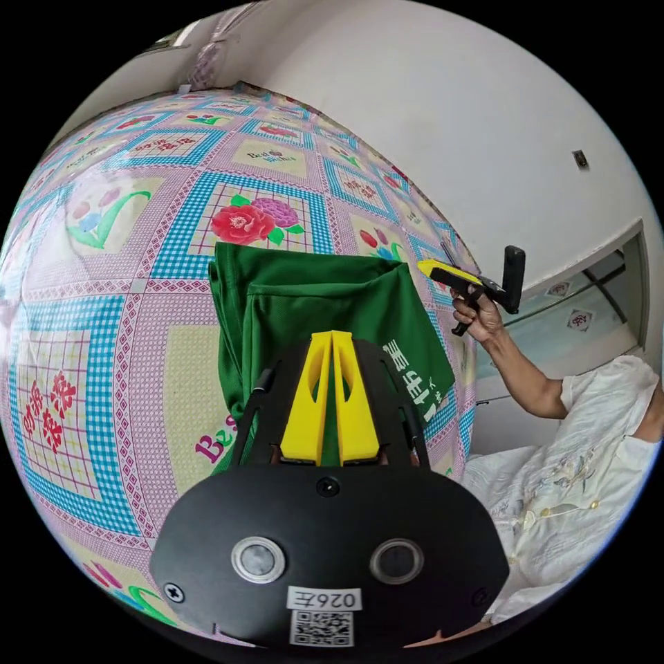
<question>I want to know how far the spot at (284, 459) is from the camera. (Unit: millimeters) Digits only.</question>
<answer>62</answer>
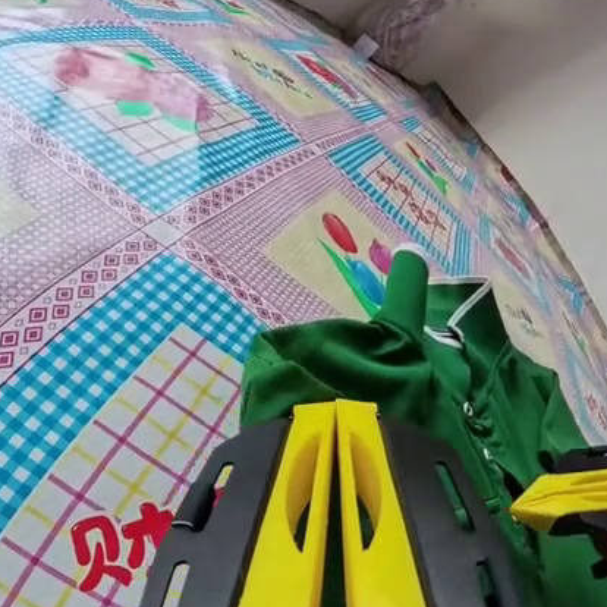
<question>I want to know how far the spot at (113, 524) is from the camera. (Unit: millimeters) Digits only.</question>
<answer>149</answer>
